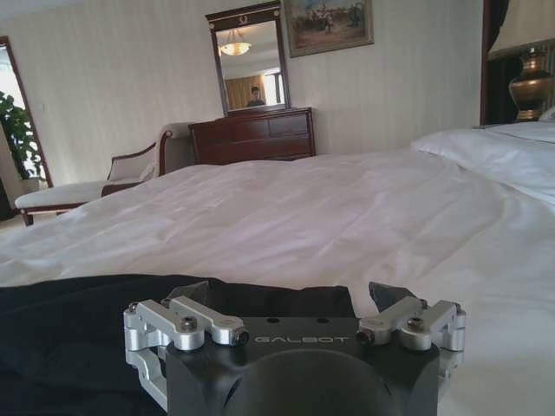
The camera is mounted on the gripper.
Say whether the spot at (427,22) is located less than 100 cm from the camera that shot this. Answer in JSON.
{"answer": false}
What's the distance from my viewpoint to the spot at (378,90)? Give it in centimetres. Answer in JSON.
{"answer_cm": 329}
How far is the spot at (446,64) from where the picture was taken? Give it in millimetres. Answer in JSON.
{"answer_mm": 3132}
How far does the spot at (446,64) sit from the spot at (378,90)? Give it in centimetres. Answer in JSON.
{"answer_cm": 64}
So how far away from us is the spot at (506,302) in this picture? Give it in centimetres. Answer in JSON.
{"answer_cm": 29}
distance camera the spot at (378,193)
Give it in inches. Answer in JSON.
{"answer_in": 29}
